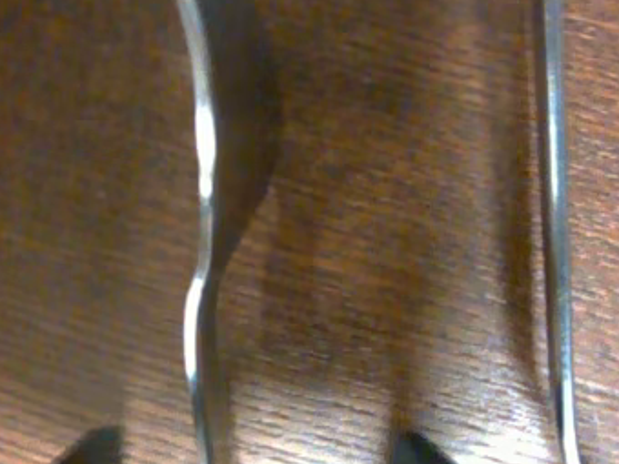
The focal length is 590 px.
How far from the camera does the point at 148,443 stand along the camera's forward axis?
0.335ft

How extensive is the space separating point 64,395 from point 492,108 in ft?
0.285

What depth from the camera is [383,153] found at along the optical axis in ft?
0.315

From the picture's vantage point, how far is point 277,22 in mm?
92

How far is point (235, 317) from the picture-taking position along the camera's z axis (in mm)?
99

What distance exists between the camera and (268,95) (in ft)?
0.304

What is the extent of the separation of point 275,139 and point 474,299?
0.042 metres

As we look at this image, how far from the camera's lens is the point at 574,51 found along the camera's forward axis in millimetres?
94

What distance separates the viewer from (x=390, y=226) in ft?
0.321

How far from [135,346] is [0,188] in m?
0.035

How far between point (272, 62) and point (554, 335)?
0.063m

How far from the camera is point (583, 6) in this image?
0.306 ft

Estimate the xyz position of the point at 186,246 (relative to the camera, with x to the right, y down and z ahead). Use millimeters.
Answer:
(-21, 2, 98)

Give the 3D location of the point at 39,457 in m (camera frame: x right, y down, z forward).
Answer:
(-0.049, 0.041, 0.102)

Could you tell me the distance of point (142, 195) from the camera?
0.315ft

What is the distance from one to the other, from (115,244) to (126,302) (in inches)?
0.40

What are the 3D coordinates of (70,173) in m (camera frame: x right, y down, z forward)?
(-0.040, -0.010, 0.095)
